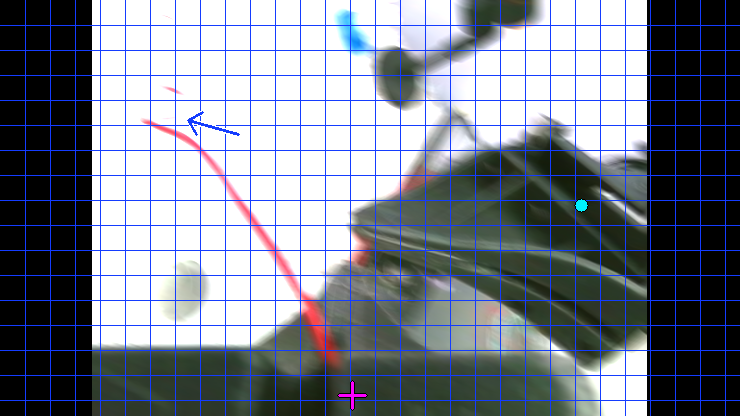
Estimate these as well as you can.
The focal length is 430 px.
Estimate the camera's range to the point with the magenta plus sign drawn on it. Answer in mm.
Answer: 32
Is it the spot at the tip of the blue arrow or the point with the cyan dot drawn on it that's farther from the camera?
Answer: spot at the tip of the blue arrow
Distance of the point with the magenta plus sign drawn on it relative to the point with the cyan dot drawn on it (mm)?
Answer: 173
